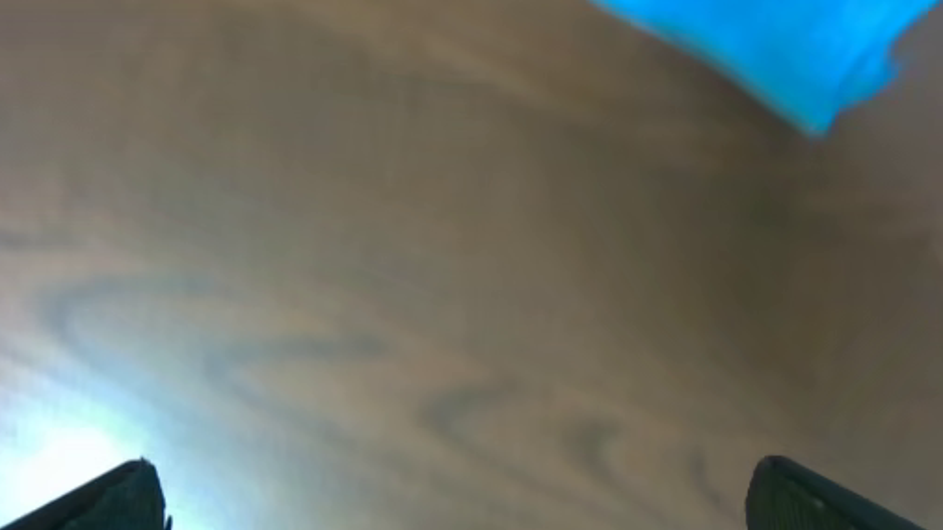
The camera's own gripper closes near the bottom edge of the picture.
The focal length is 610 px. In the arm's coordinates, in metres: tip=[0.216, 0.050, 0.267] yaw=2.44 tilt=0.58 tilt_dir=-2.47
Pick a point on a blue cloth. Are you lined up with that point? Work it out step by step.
Blue cloth: pixel (793, 17)
Spot straight below the gripper: (391, 403)
Gap right in the picture ≈ 0.244 m
Gap up in the picture ≈ 0.239 m
Picture right, in the arm's axes = (cos(yaw), sin(yaw)) = (cos(2.44), sin(2.44)) = (-0.764, 0.645)
Picture up, in the arm's axes = (-sin(yaw), cos(yaw)) = (-0.645, -0.764)
Move = gap right * picture right + gap up * picture up = 0.244 * (-0.764, 0.645) + 0.239 * (-0.645, -0.764) = (-0.341, -0.025) m
Goal = tip + move = (0.216, 0.050) + (-0.341, -0.025) = (-0.125, 0.025) m
Distance to move = sqrt((-0.341)^2 + (-0.025)^2) = 0.342 m
Lined up (within 0.02 m)? 0.342 >= 0.02, so no
